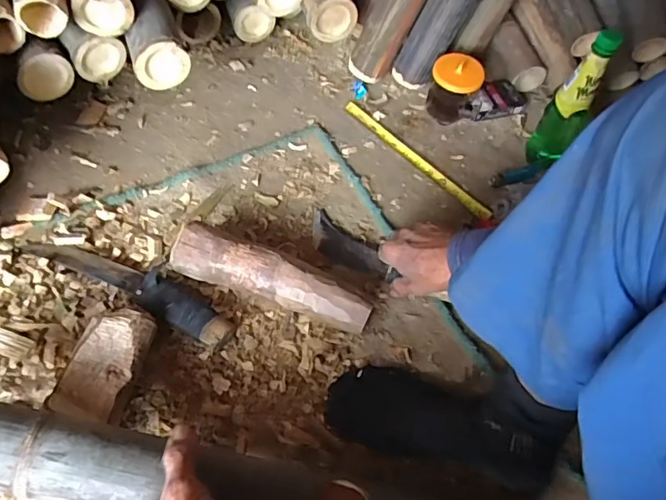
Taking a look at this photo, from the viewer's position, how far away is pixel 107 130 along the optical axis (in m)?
0.801

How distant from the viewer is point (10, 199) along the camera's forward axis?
0.722 metres

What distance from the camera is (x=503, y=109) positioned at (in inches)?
34.33

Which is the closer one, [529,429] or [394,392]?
[529,429]

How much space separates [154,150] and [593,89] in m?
0.622

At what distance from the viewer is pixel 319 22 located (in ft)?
2.624

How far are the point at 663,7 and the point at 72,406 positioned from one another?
40.09 inches

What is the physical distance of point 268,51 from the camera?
0.914 meters

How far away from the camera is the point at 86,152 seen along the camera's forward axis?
777 millimetres

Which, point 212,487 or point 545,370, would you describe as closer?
point 545,370

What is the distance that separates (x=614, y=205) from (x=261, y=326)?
45.2cm

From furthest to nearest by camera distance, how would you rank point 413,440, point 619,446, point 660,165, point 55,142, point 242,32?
point 242,32 > point 55,142 > point 413,440 > point 619,446 > point 660,165

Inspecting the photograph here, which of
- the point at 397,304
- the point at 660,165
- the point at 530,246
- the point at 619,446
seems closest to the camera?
the point at 660,165

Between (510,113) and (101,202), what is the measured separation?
2.122 ft

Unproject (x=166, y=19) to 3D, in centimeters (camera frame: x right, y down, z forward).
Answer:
(-23.4, -32.5, 75.0)

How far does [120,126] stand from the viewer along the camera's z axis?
0.808m

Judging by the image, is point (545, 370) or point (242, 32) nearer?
point (545, 370)

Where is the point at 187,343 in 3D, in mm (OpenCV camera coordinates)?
(-173, 112, 635)

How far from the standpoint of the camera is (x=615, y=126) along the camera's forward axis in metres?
0.297

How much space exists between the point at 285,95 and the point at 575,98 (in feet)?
1.431

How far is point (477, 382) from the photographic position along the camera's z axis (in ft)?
2.120

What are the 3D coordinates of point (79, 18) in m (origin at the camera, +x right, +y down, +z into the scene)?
(-0.325, -0.296, 0.682)

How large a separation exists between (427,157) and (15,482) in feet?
2.145
